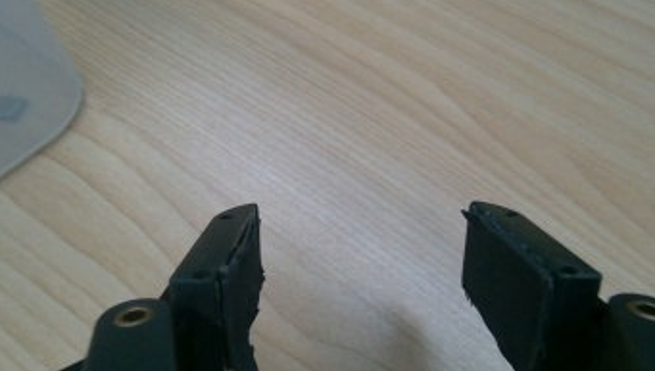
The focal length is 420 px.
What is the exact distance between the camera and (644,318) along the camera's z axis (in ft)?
0.201

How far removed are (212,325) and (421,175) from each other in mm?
105

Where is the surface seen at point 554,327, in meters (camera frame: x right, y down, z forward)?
(0.037, 0.023, 0.067)

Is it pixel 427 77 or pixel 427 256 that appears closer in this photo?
pixel 427 256

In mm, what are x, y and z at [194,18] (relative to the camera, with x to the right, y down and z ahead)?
(-61, -76, 194)

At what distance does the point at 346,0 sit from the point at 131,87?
0.107 m

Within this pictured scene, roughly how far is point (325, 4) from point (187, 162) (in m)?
0.105

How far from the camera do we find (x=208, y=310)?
6.7cm

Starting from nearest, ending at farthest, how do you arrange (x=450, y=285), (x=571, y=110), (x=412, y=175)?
(x=450, y=285) → (x=412, y=175) → (x=571, y=110)

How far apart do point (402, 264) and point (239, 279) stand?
0.236 ft

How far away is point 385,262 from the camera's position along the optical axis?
135 mm

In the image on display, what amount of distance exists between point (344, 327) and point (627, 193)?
11.7cm

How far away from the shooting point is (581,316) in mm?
67

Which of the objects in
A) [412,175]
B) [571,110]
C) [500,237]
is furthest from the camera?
[571,110]

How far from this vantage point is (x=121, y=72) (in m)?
0.174

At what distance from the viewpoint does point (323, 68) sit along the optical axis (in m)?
0.180

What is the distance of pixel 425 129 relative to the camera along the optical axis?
0.165 m

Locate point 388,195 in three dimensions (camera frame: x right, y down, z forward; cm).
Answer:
(2.2, 0.4, 14.9)

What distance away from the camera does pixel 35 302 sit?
0.404 ft

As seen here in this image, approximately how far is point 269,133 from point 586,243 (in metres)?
0.120

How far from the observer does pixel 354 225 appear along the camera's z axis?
142 mm

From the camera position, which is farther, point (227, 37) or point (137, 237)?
point (227, 37)

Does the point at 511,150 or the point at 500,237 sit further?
the point at 511,150
